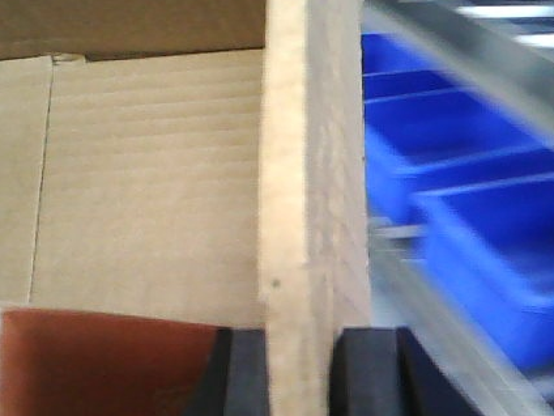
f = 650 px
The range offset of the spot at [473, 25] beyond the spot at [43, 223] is 18 inches.
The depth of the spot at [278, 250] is 3 inches.
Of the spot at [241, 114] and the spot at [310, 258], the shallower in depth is the spot at [310, 258].
